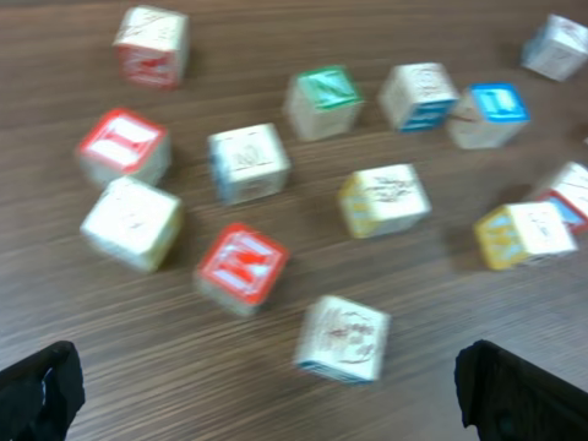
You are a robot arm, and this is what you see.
> How much farther from the viewer is point (468, 96) than point (30, 104)? I need it in mm. Leave out the unit.
34
> What's the depth to point (12, 42)? I need it in mm. Leave out the unit.
239
> Please tell me the depth of point (513, 97) as seen from the camera. I need it in mm. Leave out the unit.
258
> Estimate how far from the lens point (516, 85) is. I need it in mm. Leave out the unit.
312
